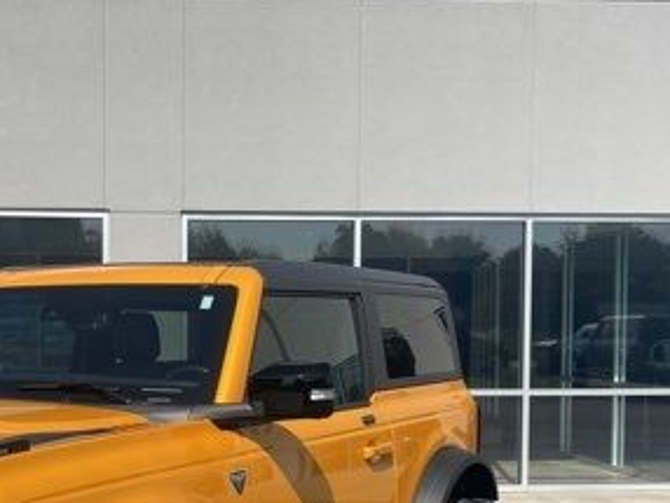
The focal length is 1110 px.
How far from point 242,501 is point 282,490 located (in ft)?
0.93

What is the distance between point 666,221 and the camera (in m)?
12.0

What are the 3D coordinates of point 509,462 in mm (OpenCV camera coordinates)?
(1770, 2163, 11493)

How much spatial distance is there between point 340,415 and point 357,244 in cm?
661

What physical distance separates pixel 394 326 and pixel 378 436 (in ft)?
2.56

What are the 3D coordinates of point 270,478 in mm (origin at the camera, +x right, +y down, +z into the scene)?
(-228, 813, 3920)

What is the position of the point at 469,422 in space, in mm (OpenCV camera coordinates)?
(716, 922, 6026)

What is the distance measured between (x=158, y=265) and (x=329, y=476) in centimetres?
110

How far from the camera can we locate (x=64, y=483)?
2985 mm

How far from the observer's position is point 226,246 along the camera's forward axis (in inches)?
428

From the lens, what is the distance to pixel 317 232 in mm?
11116

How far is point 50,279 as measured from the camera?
4620 millimetres

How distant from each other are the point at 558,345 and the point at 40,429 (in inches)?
350

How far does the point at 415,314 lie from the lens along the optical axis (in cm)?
579

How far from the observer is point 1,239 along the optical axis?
10.4 m

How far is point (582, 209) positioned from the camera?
11689 mm

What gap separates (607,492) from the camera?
11587 millimetres

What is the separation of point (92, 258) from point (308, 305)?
20.7 feet
